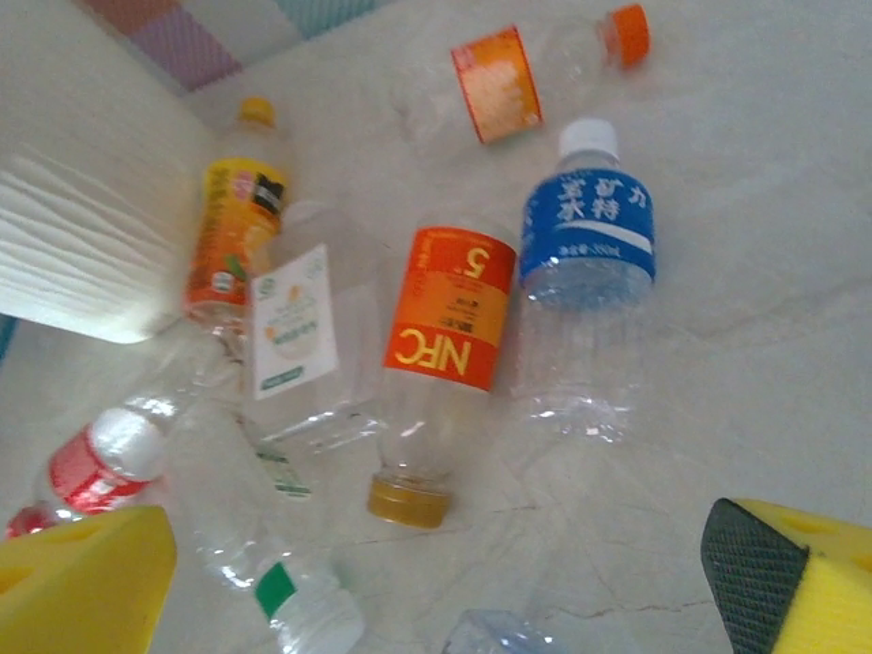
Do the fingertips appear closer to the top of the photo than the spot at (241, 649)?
yes
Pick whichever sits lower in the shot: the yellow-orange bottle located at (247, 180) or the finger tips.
the finger tips
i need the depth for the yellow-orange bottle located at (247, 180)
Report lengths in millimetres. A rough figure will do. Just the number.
399
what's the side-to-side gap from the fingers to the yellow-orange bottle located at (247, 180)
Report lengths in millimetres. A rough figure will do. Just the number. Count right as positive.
-140
